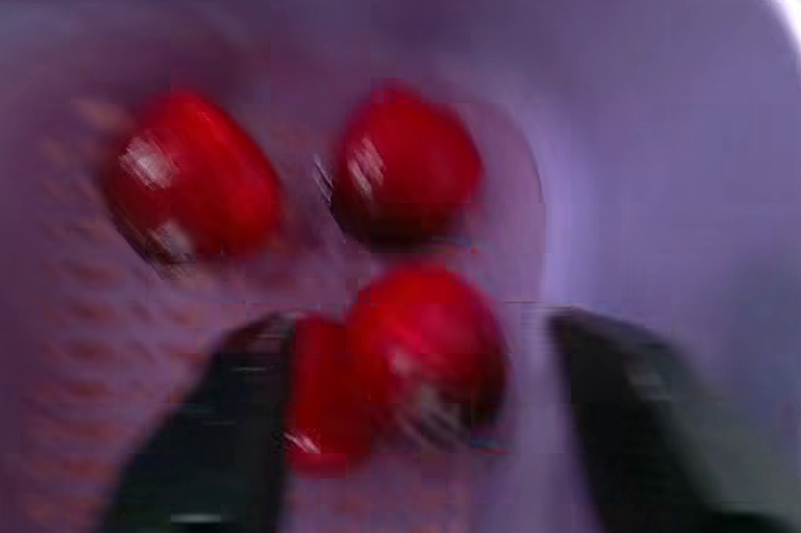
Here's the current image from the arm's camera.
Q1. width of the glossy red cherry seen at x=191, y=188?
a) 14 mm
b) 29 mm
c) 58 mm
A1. b) 29 mm

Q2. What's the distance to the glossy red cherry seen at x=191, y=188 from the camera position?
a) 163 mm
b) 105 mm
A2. b) 105 mm

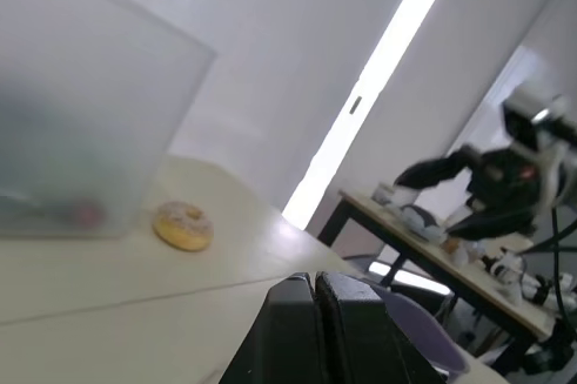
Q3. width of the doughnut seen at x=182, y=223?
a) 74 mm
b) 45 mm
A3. a) 74 mm

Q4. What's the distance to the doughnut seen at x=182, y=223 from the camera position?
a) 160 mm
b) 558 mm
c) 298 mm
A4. b) 558 mm

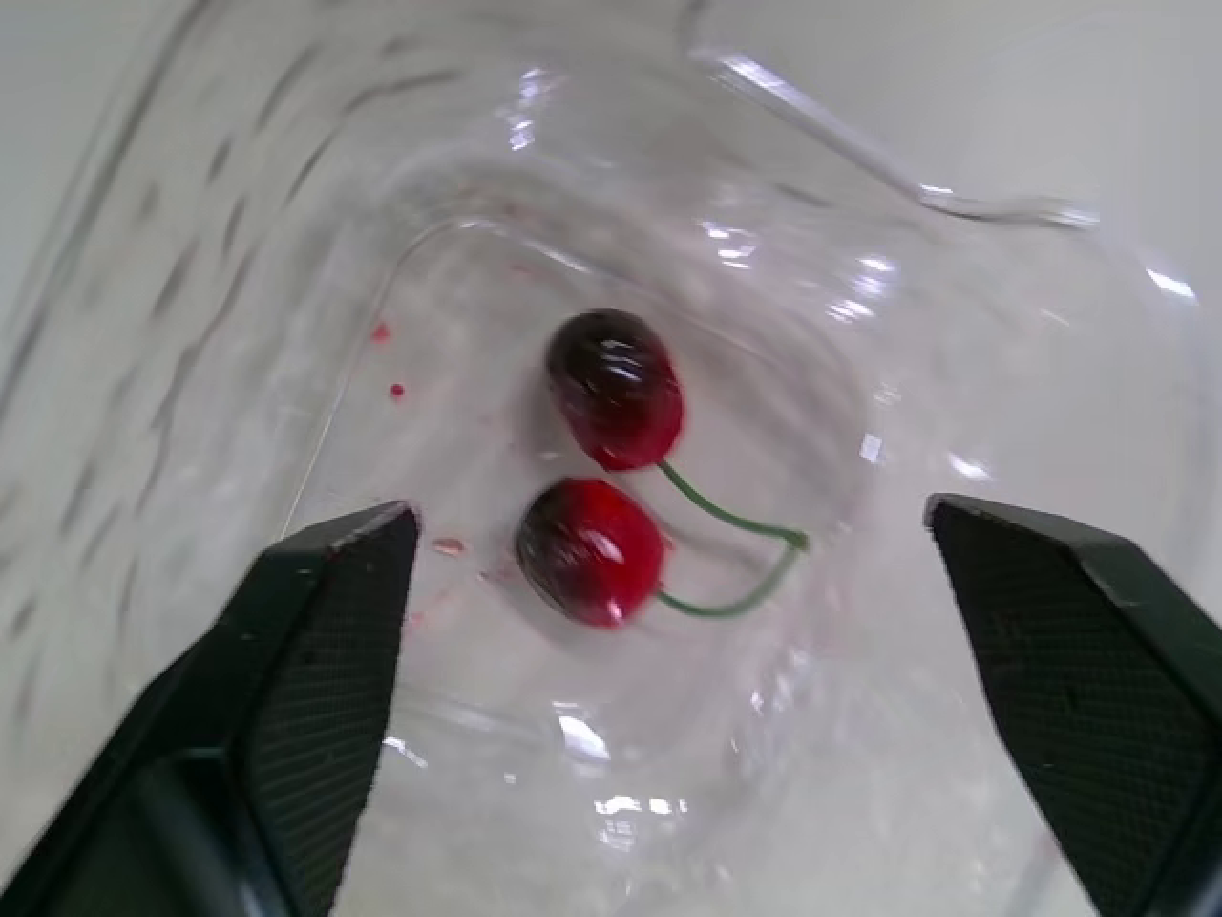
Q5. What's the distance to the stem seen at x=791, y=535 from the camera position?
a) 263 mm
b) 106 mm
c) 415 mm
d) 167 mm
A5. d) 167 mm

